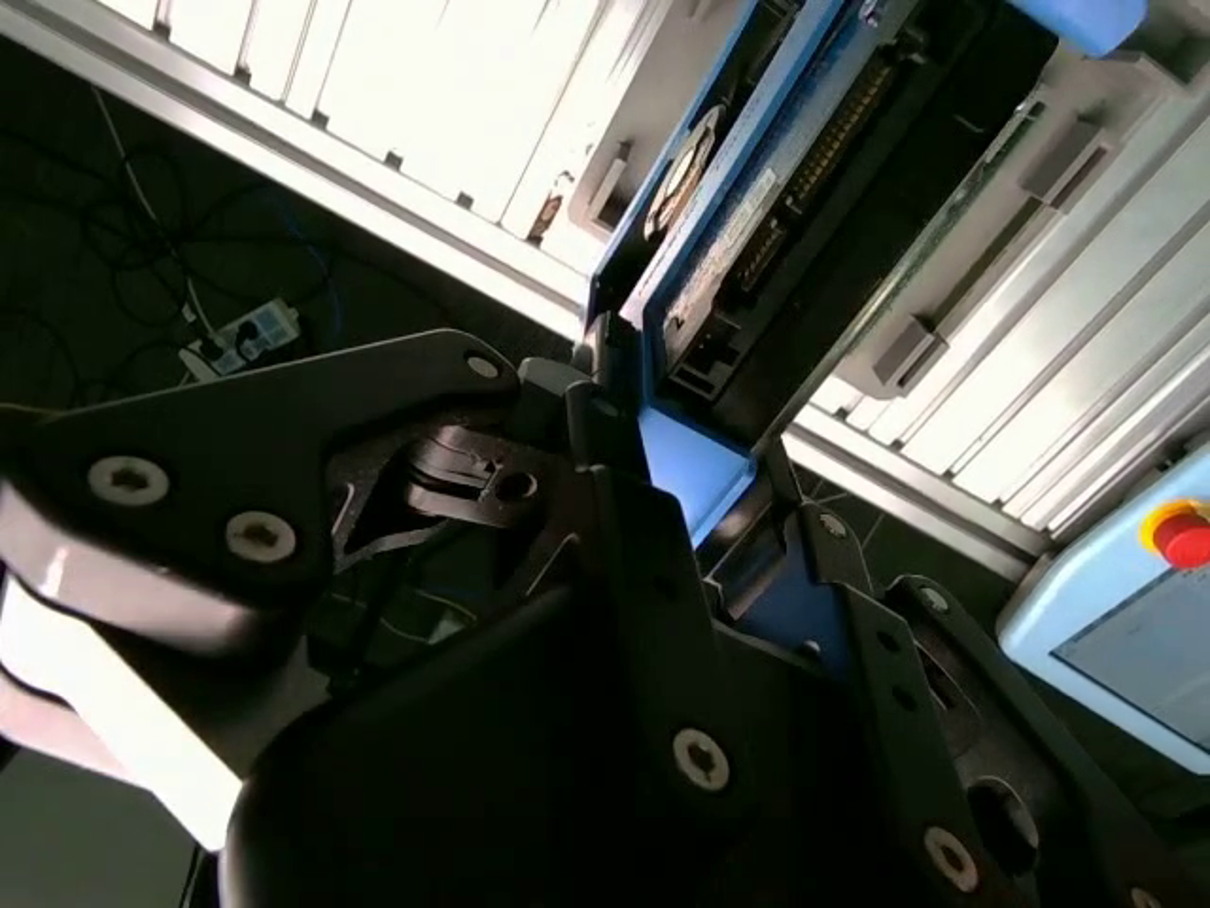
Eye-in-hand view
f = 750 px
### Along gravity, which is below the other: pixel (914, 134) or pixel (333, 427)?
pixel (914, 134)

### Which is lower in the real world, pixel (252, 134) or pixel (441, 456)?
pixel (252, 134)

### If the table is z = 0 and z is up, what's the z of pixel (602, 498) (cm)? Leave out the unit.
31

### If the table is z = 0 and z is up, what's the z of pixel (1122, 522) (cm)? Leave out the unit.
3

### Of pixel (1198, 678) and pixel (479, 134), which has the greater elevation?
pixel (1198, 678)

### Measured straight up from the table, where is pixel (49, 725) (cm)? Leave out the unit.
34

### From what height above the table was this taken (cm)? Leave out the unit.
39

